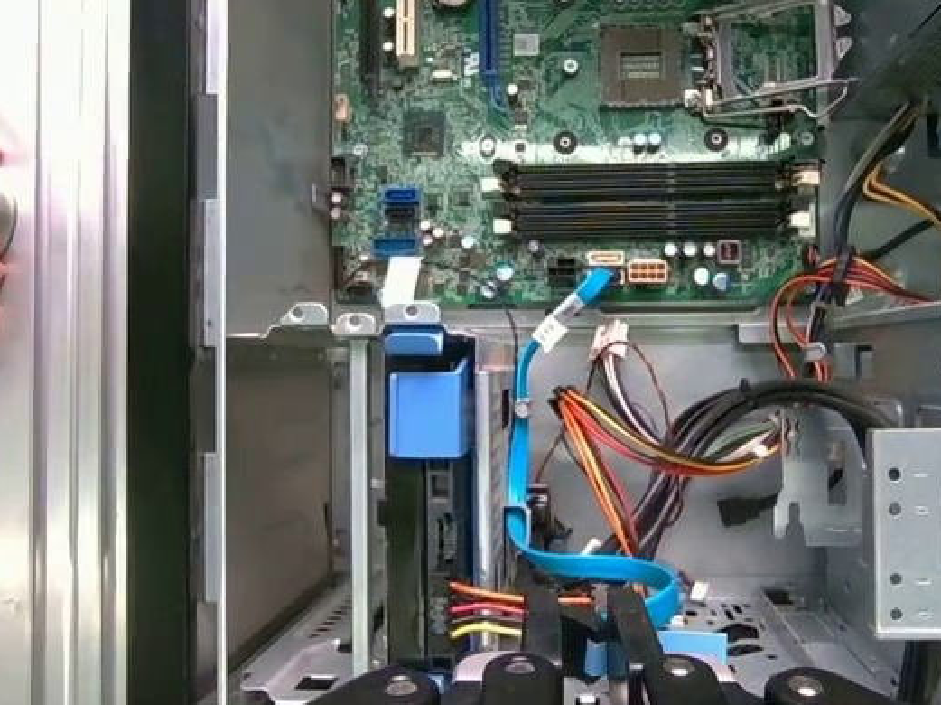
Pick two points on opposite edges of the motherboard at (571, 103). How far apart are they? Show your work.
Real span ~ 23.9 cm
Edge pixels: (335, 103), (819, 103)
Span in pixels = 819 - 335 = 484 px
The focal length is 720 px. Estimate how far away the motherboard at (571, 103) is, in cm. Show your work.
Depth = focal length * real span / span in pixels = 720 * 23.9 / 484 = 35.6 cm
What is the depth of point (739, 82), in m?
0.353
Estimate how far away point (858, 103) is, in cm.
34.0
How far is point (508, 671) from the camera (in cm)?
10.9
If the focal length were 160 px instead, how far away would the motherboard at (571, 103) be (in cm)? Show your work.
Depth = focal length * real span / span in pixels = 160 * 23.9 / 484 = 7.9 cm
